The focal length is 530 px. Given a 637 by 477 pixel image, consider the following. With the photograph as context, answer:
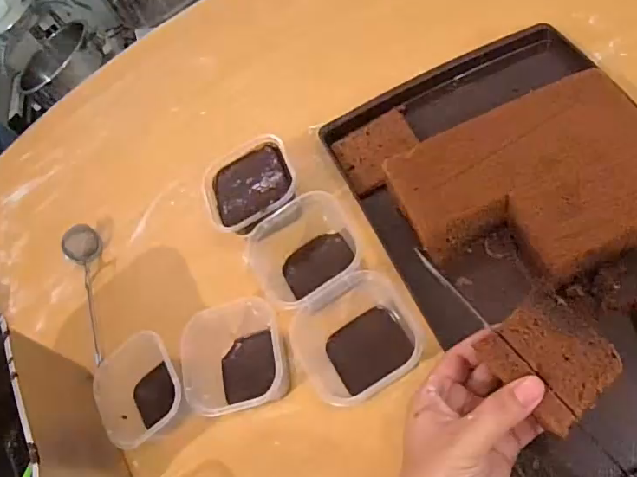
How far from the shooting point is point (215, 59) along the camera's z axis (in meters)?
0.59

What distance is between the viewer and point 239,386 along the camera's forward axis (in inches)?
15.93

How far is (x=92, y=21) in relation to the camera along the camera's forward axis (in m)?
1.71

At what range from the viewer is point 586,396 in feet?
0.75

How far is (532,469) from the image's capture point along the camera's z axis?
292mm

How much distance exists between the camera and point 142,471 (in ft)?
1.33

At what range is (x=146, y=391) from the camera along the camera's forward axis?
42.8cm

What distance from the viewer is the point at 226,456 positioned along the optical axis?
0.38 m
